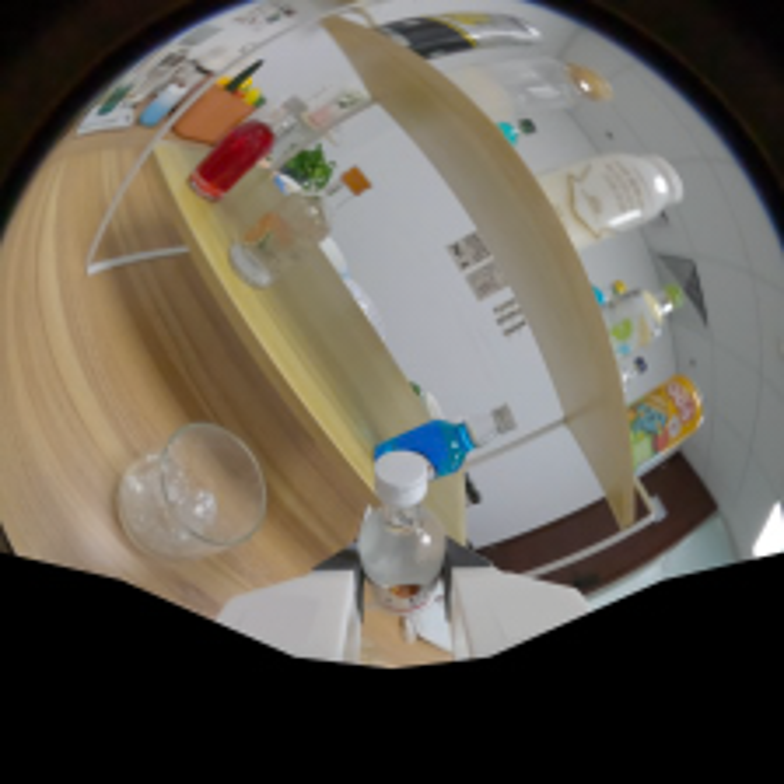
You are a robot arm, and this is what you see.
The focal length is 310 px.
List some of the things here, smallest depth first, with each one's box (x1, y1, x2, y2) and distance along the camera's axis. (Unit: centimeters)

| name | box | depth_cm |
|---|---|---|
| wooden shelf | [322, 18, 634, 528] | 13.9 |
| clear bottle with green cap | [602, 284, 686, 360] | 14.0 |
| clear drinking glass | [231, 192, 329, 287] | 14.9 |
| blue liquid bottle | [374, 413, 500, 480] | 19.4 |
| wooden shelf | [154, 140, 466, 542] | 20.9 |
| green potted plant | [284, 144, 336, 192] | 101.8 |

